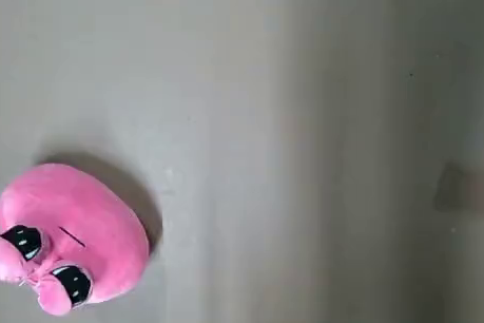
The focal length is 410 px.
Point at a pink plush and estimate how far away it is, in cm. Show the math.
Position in the image: (72, 242)
Edge pixels: (1, 196), (132, 287)
Apparent size = √((132 - 1)² + (287 - 196)²) = 160 px
Real size ≈ 19.2 cm
Depth = focal length × real size / apparent size = 410 × 19.2 / 160 = 49.2 cm
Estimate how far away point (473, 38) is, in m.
0.528
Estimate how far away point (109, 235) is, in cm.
48.9
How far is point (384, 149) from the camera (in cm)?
56.8
